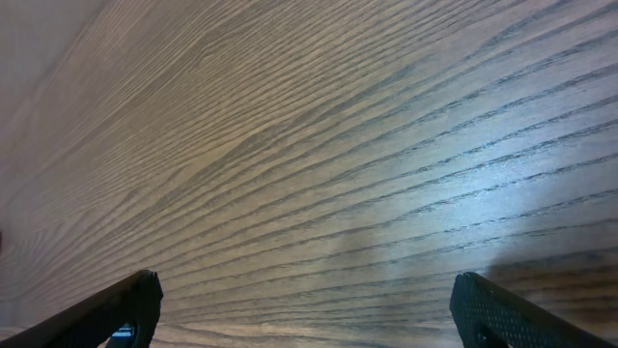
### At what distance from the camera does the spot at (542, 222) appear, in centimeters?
11.8 centimeters, roughly.

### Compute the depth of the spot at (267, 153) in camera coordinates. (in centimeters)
Roughly 20.3 centimeters from the viewpoint.

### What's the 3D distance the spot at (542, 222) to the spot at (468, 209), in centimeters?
About 2.6 centimeters.

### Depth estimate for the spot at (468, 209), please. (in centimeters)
It's roughly 13.3 centimeters from the lens.

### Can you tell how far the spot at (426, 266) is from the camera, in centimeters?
Looks like 14.0 centimeters.

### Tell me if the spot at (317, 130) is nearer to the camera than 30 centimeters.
Yes.

